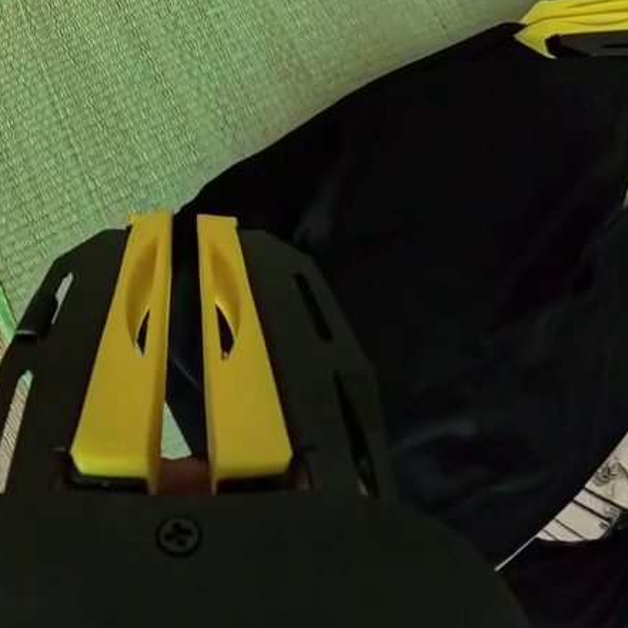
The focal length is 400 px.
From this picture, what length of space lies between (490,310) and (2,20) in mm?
476

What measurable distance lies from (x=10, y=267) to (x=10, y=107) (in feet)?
0.41

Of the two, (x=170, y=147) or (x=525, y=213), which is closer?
(x=170, y=147)

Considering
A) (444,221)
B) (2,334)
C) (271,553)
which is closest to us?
(271,553)

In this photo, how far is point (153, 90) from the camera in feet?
0.80

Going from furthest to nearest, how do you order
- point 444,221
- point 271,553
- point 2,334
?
point 444,221 → point 2,334 → point 271,553

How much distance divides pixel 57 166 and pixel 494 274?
0.36 m

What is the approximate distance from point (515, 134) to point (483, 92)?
0.05 meters

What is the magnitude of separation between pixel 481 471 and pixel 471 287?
0.563ft

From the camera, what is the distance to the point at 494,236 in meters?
0.34

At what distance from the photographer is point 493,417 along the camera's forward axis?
35.6cm

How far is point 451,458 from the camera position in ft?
1.14

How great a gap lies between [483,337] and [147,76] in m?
0.34

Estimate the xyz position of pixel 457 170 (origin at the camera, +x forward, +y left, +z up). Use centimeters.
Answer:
(32.1, -12.6, 11.2)

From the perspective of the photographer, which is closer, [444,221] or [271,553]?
[271,553]

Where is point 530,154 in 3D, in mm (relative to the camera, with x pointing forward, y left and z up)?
(341, -213, 133)

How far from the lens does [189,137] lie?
25.6 centimetres

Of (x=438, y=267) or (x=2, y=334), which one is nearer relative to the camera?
(x=2, y=334)

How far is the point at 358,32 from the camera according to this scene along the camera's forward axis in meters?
0.29

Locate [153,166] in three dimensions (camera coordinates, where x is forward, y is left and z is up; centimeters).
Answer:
(25.0, 11.0, 10.3)

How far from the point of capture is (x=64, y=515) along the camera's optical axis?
48 mm

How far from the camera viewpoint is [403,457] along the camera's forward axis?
33.1cm

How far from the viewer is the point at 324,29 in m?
0.28
